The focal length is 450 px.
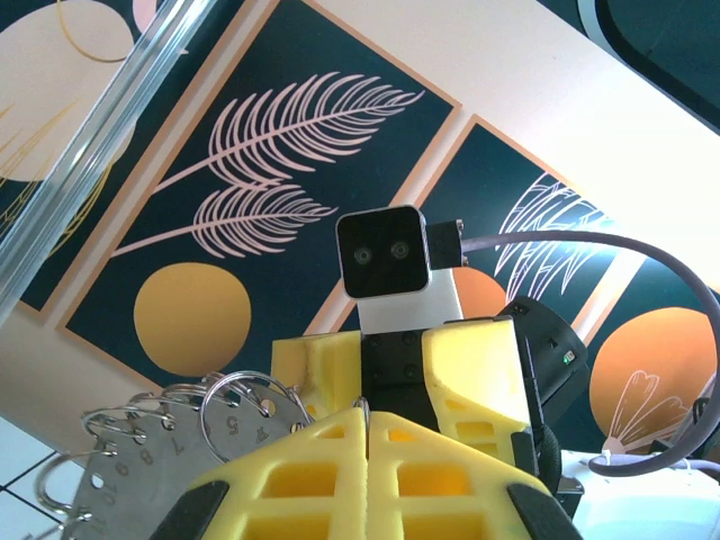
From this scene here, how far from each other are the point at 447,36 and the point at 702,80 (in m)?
2.019

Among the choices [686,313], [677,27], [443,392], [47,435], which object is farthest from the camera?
[677,27]

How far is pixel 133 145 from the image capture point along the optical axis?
0.664 m

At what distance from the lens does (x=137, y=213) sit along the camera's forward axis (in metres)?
0.669

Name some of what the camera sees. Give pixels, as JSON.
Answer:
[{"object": "numbered metal tag", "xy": [169, 444]}]

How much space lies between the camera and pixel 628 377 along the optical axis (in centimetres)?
72.3

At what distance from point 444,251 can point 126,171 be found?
61.2 cm

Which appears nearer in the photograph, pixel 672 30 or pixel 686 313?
pixel 686 313

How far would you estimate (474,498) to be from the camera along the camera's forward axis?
61 mm

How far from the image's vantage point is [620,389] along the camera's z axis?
0.723 meters

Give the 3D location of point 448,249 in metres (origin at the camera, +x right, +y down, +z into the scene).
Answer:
(0.044, -0.011, 0.216)

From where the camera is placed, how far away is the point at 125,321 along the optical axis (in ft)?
2.216

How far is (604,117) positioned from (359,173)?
400mm

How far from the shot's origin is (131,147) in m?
0.664

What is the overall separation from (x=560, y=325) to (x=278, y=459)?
0.756ft

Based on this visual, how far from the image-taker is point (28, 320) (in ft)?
2.186

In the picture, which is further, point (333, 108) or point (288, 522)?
point (333, 108)

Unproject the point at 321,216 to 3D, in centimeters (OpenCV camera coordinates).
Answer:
(-5.6, -8.6, 68.4)
